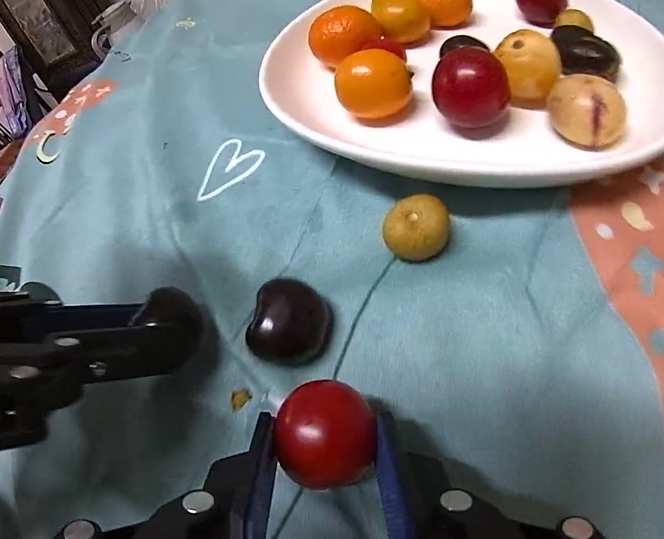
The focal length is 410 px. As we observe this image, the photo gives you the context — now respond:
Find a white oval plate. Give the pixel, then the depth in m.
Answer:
(480,165), 0.136 m

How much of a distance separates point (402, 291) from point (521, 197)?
0.067 metres

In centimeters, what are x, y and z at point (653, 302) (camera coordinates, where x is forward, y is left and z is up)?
(12.1, -12.3, -0.8)

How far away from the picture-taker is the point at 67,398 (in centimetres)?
9.5

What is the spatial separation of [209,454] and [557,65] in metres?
0.240

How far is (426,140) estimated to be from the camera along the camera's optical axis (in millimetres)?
191

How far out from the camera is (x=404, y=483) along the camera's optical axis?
0.264 feet

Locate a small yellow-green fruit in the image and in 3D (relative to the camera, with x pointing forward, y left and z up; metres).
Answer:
[415,228], at (0.151, -0.031, 0.016)

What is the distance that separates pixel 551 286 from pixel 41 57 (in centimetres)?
207.9

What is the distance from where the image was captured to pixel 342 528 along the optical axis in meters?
0.117

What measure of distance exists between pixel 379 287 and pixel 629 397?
0.347ft

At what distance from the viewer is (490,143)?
18.0 cm

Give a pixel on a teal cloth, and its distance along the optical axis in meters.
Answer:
(467, 321), 0.143 meters

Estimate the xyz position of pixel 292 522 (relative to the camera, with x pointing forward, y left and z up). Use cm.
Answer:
(12.3, 1.4, -8.8)

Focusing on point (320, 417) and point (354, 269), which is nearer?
point (320, 417)

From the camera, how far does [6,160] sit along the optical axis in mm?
1391

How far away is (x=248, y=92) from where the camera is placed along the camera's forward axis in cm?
27.5

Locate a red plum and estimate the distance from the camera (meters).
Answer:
[326,434], 0.103 meters

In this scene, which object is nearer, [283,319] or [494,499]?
[494,499]

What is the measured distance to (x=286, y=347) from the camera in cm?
14.2

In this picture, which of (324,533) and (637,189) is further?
(637,189)
